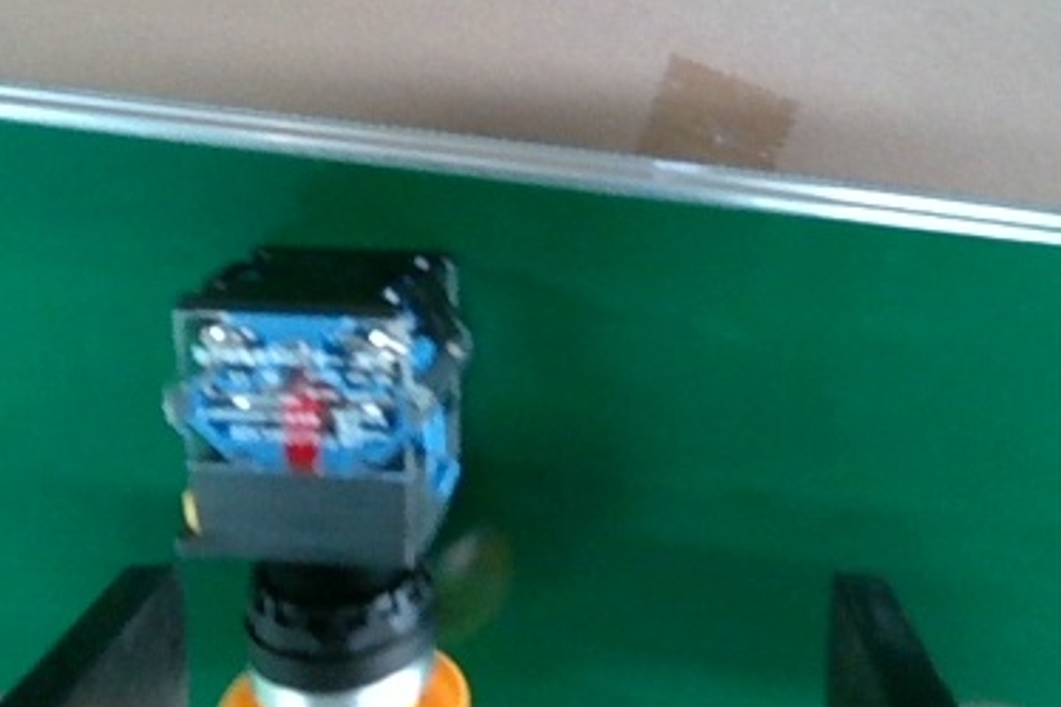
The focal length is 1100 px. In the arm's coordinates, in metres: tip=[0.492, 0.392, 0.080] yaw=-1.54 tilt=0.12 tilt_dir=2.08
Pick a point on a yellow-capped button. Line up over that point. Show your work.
Yellow-capped button: at (324, 506)
Spot straight below the gripper: (538, 540)
Error right in the picture ≈ -0.025 m
Error up in the picture ≈ 0.020 m
Picture right, in the arm's axes = (cos(yaw), sin(yaw)) = (cos(-1.54), sin(-1.54)) = (0.031, -1.000)
Picture up, in the arm's axes = (-sin(yaw), cos(yaw)) = (1.000, 0.031)
Move = error right · picture right + error up · picture up = -0.025 · (0.031, -1.000) + 0.020 · (1.000, 0.031) = (0.019, 0.026) m
New position = tip + move = (0.492, 0.392) + (0.019, 0.026) = (0.511, 0.418) m
Distance to move = √(0.019² + 0.026²) = 0.032 m
Already lined up (within 0.02 m)? 0.032 ≥ 0.02, so no
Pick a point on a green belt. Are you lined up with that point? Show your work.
Green belt: at (869, 393)
Spot straight below the gripper: (538, 540)
Error right in the picture ≈ 0.053 m
Error up in the picture ≈ 0.026 m
Picture right, in the arm's axes = (cos(yaw), sin(yaw)) = (cos(-1.54), sin(-1.54)) = (0.031, -1.000)
Picture up, in the arm's axes = (-sin(yaw), cos(yaw)) = (1.000, 0.031)
Move = error right · picture right + error up · picture up = 0.053 · (0.031, -1.000) + 0.026 · (1.000, 0.031) = (0.028, -0.052) m
New position = tip + move = (0.492, 0.392) + (0.028, -0.052) = (0.520, 0.340) m
Distance to move = √(0.028² + (-0.052)²) = 0.059 m
Lined up (within 0.02 m)? 0.059 ≥ 0.02, so no
